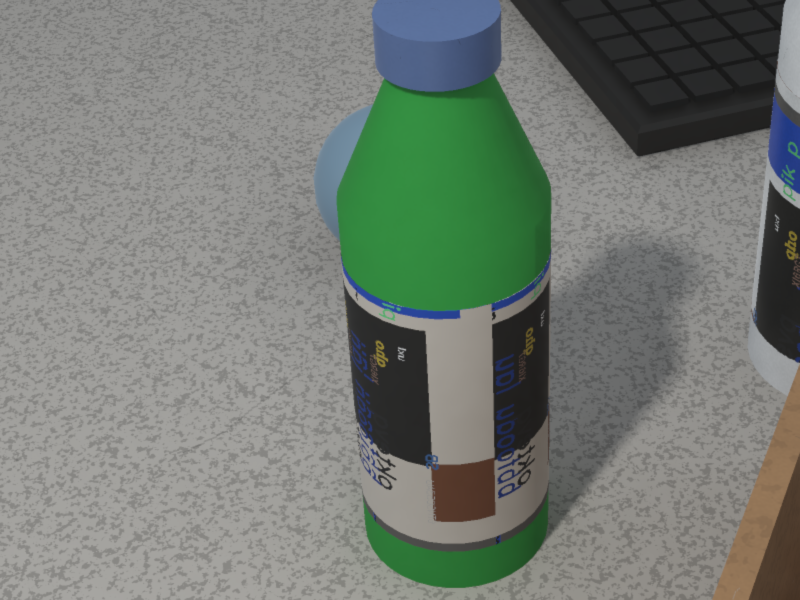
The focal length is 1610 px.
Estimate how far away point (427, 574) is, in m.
0.456
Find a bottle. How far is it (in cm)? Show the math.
Position in the image: (448, 302)
Edge pixels: (344, 294), (550, 294)
Apparent size = 550 - 344 = 206 px
Actual size ≈ 5.3 cm
Depth = focal length * actual size / apparent size = 1610 * 5.3 / 206 = 41.4 cm
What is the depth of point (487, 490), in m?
0.435
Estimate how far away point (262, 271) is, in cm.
58.0
